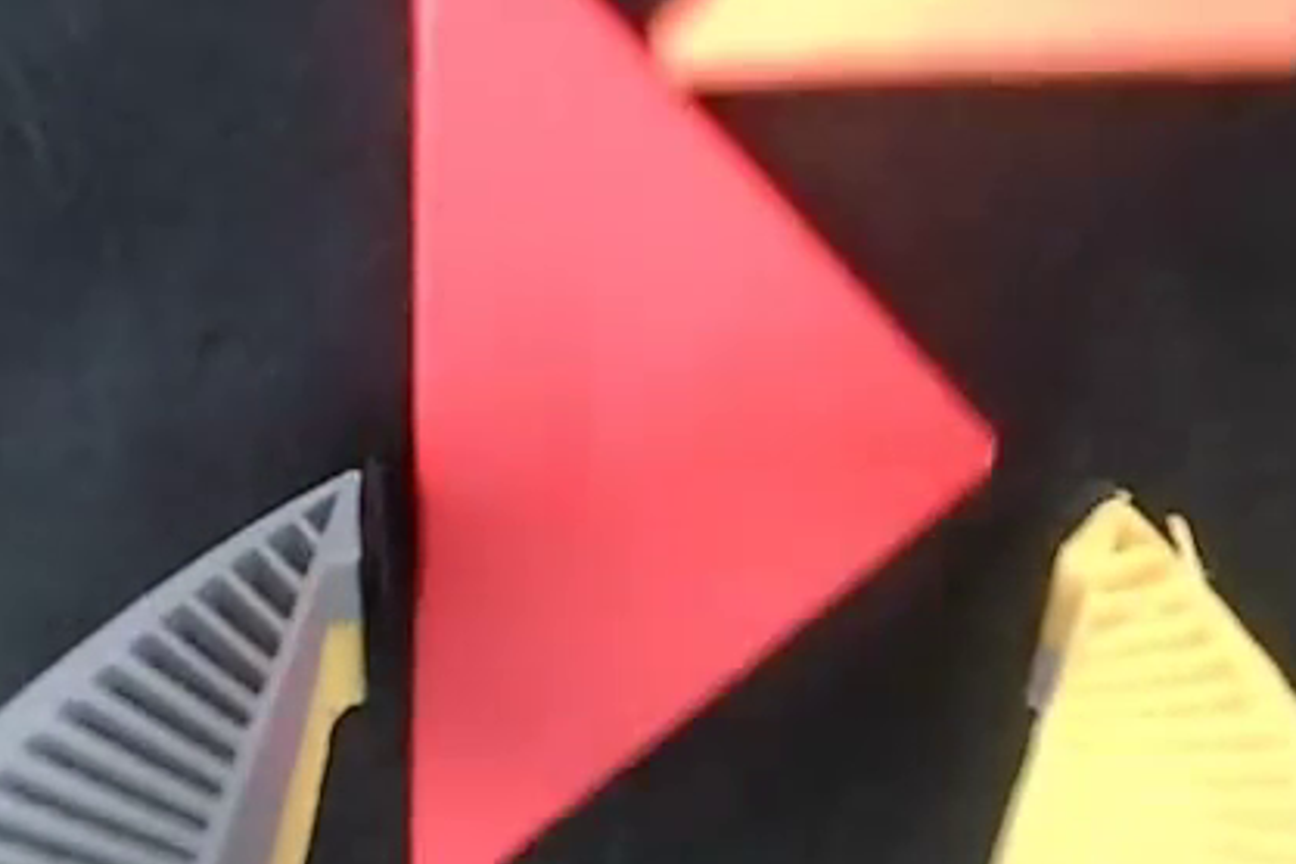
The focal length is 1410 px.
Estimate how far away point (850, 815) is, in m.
0.15
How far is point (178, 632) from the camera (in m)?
0.11
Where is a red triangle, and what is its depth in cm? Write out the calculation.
Pixel: (675, 430)
Endpoints: (414, 365), (927, 365)
Size in pixels = 927 - 414 = 513 px
True size ~ 4.6 cm
Distance from the camera = focal length * true size / size in pixels = 1410 * 4.6 / 513 = 12.6 cm
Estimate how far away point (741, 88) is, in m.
0.12
